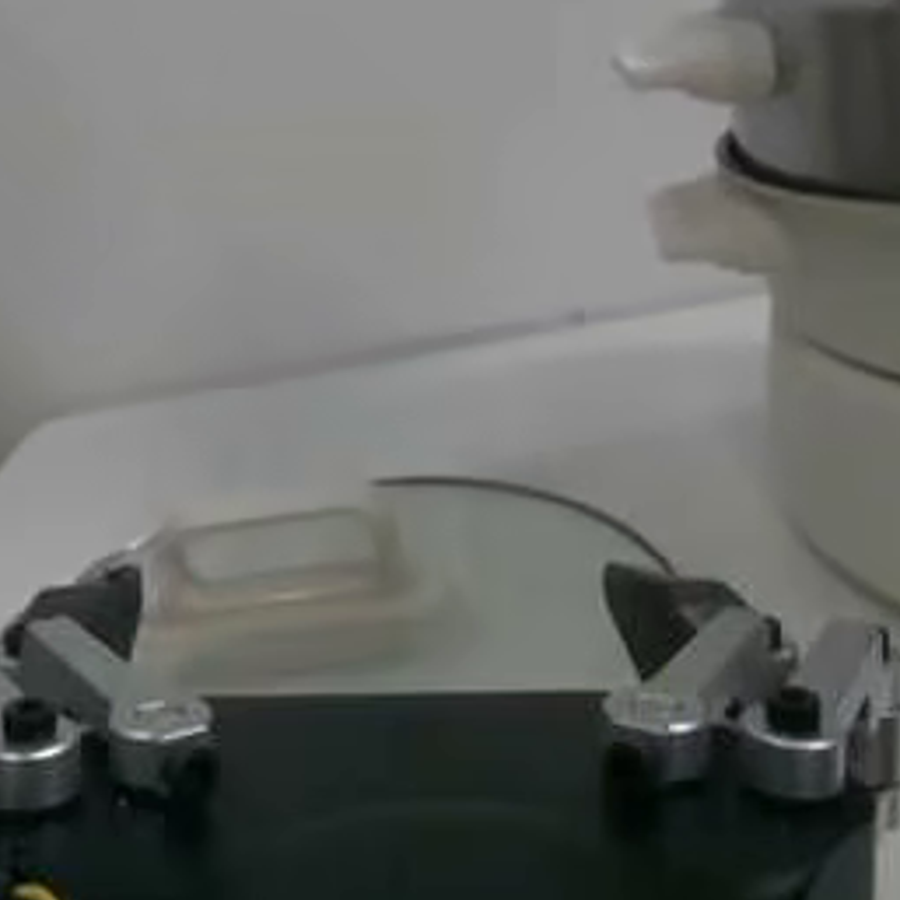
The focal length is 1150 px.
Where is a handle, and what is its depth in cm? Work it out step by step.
Position in the image: (712, 57)
Opposite edges: (618, 59), (775, 59)
Span in the image = 775 - 618 = 157 px
Physical span ≈ 4.9 cm
Depth = focal length · physical span / span in the image = 1150 · 4.9 / 157 = 35.9 cm
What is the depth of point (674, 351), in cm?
65.3
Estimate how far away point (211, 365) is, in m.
0.757
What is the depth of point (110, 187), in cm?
72.7
